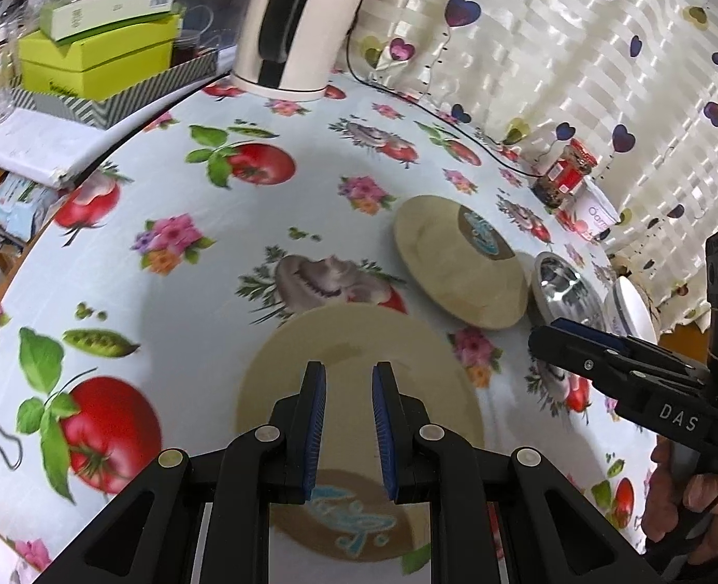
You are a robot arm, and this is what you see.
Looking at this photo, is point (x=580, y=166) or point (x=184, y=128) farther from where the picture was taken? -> Point (x=580, y=166)
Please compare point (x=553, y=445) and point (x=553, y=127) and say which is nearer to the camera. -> Point (x=553, y=445)
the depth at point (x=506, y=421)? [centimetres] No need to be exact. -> 22 cm
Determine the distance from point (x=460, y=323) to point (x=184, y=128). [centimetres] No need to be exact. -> 33 cm
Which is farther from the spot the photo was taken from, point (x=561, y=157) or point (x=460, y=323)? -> Point (x=561, y=157)
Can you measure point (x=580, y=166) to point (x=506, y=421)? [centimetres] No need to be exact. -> 47 cm
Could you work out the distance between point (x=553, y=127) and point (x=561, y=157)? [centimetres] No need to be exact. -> 9 cm
